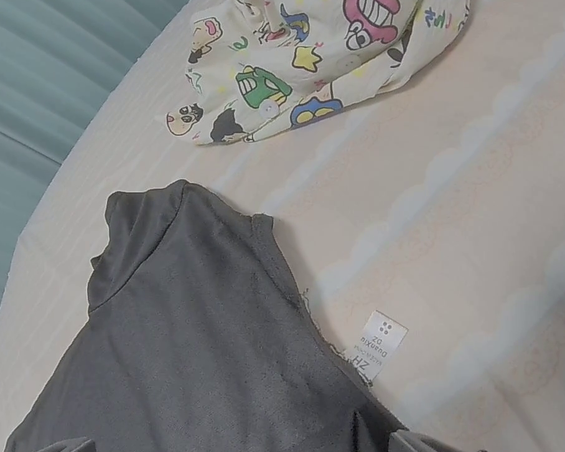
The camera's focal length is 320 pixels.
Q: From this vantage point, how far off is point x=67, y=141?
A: 132.6 cm
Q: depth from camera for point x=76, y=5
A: 104.8 cm
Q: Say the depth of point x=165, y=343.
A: 21.7 cm
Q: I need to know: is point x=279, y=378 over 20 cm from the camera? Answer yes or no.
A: no
